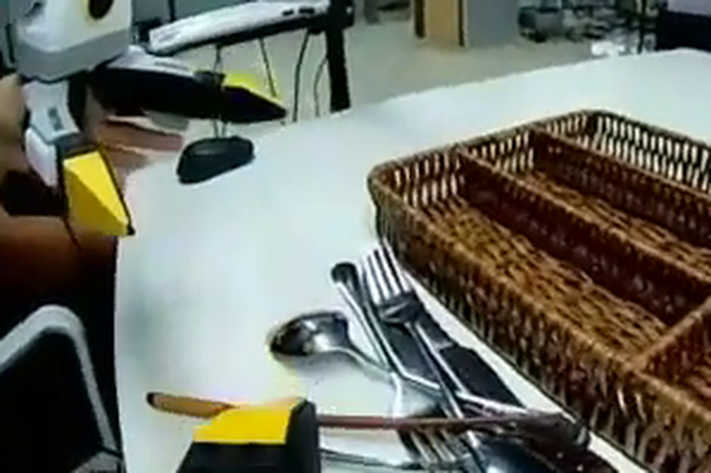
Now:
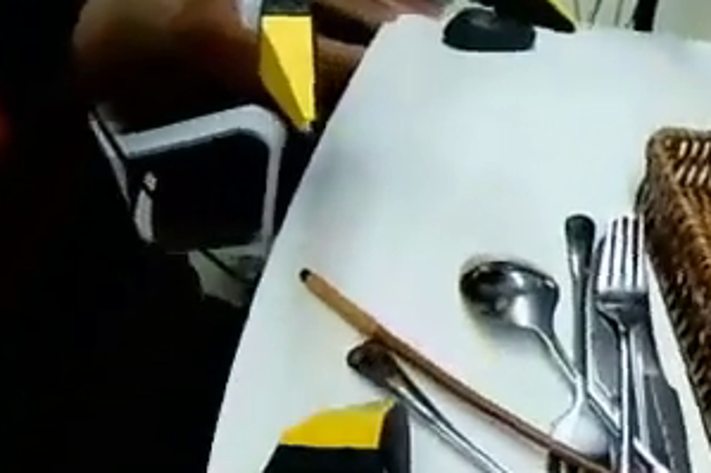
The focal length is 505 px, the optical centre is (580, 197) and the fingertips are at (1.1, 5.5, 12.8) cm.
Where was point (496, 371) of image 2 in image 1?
[324, 394]
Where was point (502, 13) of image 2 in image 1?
[228, 122]
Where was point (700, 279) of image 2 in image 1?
[451, 260]
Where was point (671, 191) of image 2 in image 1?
[404, 214]
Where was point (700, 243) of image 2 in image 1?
[442, 237]
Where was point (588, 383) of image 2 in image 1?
[400, 371]
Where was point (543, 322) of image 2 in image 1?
[343, 343]
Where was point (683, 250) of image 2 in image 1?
[431, 251]
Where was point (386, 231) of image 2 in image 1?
[196, 338]
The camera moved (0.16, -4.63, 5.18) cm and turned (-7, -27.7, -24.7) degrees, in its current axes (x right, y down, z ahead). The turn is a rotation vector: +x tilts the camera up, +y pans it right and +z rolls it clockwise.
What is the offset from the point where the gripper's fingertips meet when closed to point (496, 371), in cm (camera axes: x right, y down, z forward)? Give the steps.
Match in image 1: (324, 394)
Lens distortion: large, but it has little effect on this depth
Corrected for the turn = (324, 394) rotated by (7, 27.7, 24.7) degrees = (548, 249)
Shift in y = 249 - 371 = -122 px
Pixels from centre = 249 - 197 = 52 px
Depth = (focal length * move down - pixels from centre * move ahead) / shift = (505 * (-4.63) - 52 * 5.18) / (-122) = (-2338.15 - 269.36) / (-122) = -2607.51 / (-122) = 21.4 cm
Right of the camera ~ -3.8 cm
Down from the camera ~ 7.8 cm
From the fingertips = (right, down, depth) - fingertips = (-3.8, 7.8, 21.4) - (1.1, 5.5, 12.8) = (-4.9, 2.3, 8.6) cm
Between the fingers? no
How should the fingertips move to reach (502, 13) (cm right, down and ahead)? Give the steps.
Match in image 1: (228, 122)
Lens distortion: too large to triangulate
Depth by eye ~ 26.4 cm
Right of the camera ~ -4.3 cm
Down from the camera ~ -10.2 cm
From the fingertips = (right, down, depth) - fingertips = (-4.3, -10.2, 26.4) - (1.1, 5.5, 12.8) = (-5.4, -15.7, 13.6) cm
Between the fingers? no
